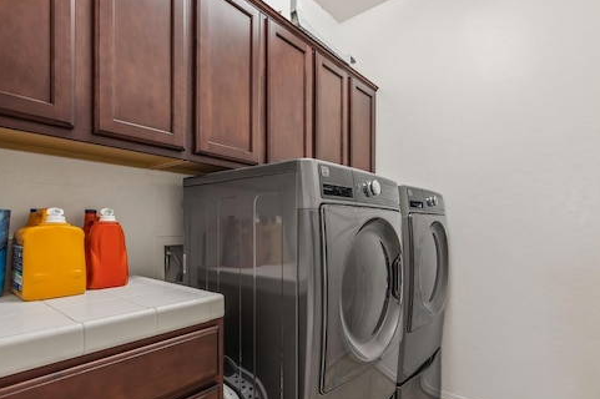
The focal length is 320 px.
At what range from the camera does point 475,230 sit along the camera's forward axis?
87.3 inches

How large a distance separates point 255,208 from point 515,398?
210 cm

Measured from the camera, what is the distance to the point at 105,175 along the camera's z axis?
144 centimetres

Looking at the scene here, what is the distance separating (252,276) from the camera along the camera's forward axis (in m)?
1.23

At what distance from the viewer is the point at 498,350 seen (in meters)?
2.06

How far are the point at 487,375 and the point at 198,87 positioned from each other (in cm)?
244

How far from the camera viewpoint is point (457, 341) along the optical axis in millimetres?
2206

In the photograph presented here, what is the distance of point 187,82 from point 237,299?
36.3 inches

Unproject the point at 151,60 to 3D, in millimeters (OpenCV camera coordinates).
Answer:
(-560, -519, 1237)

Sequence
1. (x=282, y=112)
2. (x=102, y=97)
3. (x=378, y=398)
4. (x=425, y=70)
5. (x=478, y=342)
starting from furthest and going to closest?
(x=425, y=70) → (x=478, y=342) → (x=282, y=112) → (x=378, y=398) → (x=102, y=97)

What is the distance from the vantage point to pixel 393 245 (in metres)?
1.47

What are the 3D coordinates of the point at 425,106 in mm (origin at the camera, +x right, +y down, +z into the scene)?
(942, -687, 2487)

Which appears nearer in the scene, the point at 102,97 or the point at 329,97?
the point at 102,97

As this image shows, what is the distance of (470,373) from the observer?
7.00 feet

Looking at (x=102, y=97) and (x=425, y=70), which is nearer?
(x=102, y=97)

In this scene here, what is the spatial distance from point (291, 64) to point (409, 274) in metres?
1.38

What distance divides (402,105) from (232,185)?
5.87 feet

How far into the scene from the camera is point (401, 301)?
148 centimetres

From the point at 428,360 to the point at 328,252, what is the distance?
1.48 meters

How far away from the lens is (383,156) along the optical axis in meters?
2.68

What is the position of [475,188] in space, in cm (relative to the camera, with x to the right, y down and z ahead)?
(120, -6, 224)

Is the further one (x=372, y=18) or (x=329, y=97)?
(x=372, y=18)

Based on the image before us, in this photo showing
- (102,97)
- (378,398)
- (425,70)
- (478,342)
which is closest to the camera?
(102,97)
